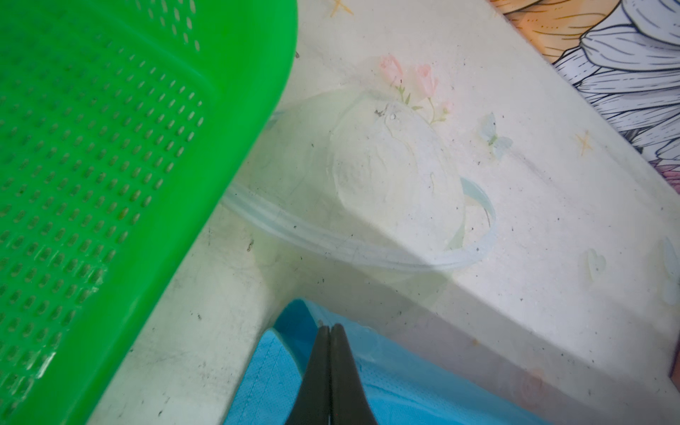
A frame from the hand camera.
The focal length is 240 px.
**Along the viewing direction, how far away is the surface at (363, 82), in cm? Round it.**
21

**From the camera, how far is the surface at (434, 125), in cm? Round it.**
23

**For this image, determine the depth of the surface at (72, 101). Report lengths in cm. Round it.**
14

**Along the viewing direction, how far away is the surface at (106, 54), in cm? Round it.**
15

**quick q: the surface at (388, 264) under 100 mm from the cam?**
nope

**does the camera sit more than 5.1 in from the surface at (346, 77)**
yep

